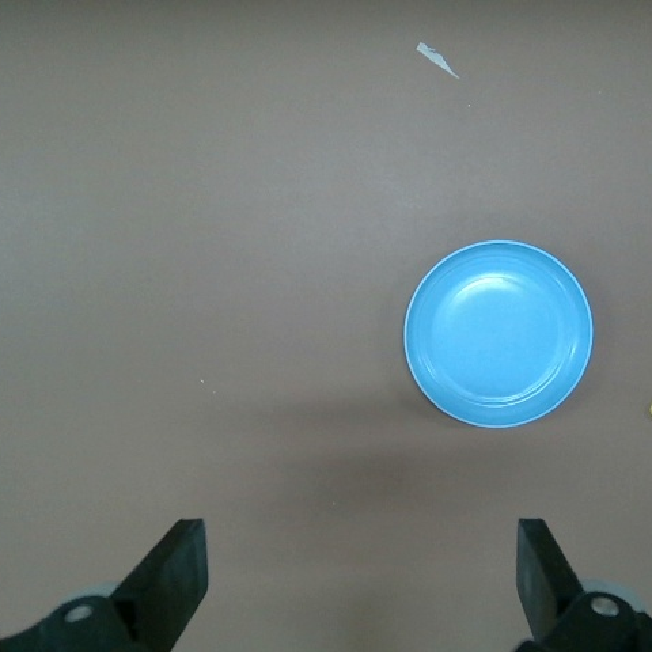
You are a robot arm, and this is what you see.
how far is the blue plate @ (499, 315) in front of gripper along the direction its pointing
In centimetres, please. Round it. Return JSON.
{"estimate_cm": 41}
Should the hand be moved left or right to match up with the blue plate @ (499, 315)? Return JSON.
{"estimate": "right"}
